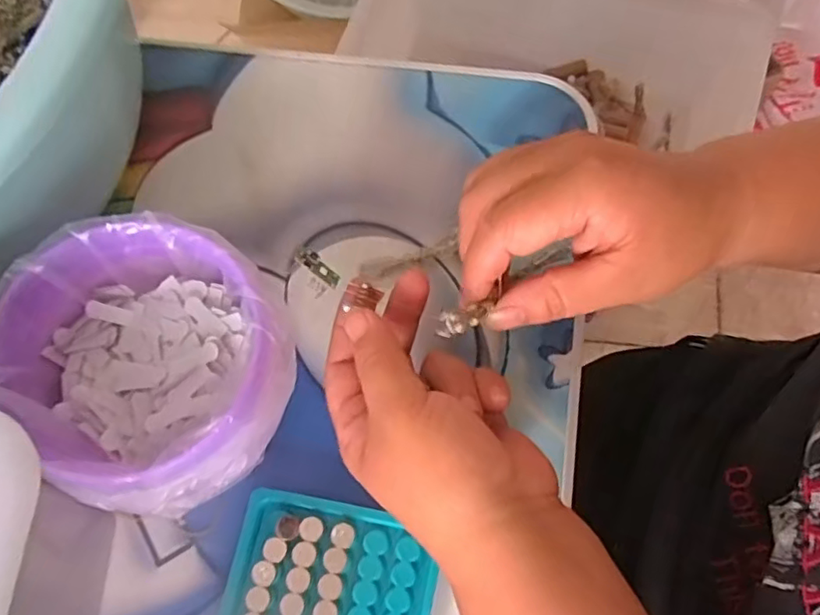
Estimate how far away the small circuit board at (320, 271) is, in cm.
26.6
